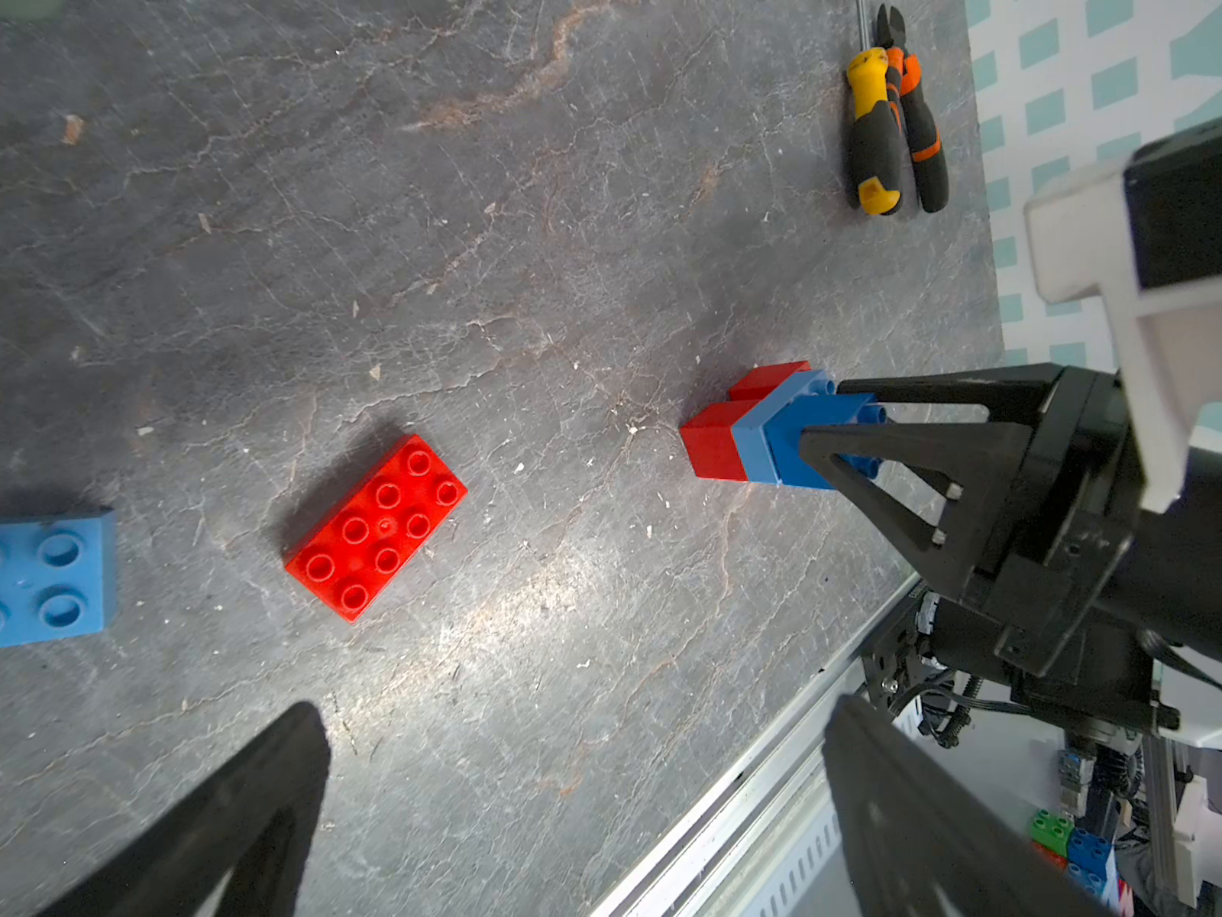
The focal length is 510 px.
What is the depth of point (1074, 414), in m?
0.182
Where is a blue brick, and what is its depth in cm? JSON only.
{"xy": [28, 578], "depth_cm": 14.3}
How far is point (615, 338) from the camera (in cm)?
27.7
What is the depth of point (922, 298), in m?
0.468
